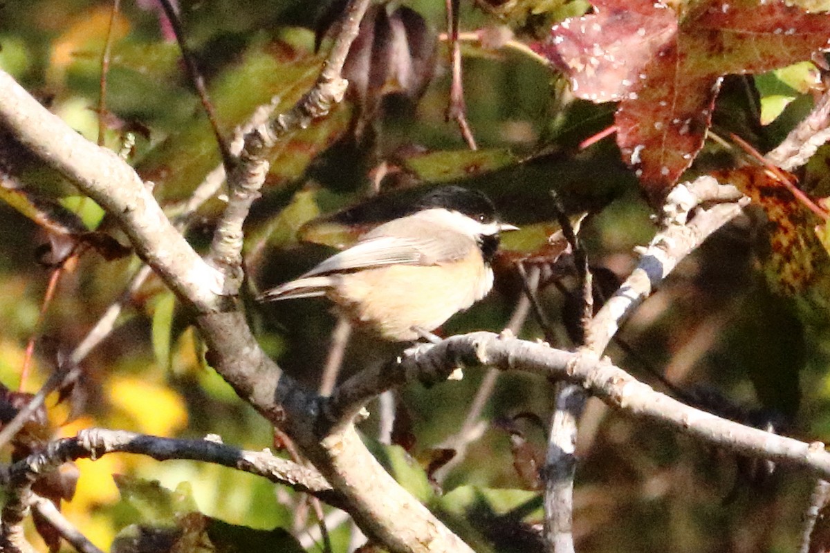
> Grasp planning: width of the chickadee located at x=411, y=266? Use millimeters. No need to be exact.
51
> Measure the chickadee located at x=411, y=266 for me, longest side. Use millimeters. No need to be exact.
117
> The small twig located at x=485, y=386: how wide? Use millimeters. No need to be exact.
7
